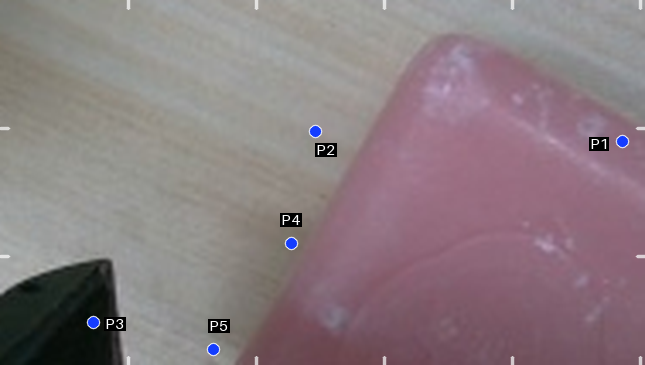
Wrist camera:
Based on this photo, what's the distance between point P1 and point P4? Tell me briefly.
Straight line: 55 millimeters.
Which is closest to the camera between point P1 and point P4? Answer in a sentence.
Point P1 is nearer.
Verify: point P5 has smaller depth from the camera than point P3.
no
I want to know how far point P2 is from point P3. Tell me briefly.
49 millimeters or so.
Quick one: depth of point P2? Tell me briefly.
Roughly 120 millimeters from the viewpoint.
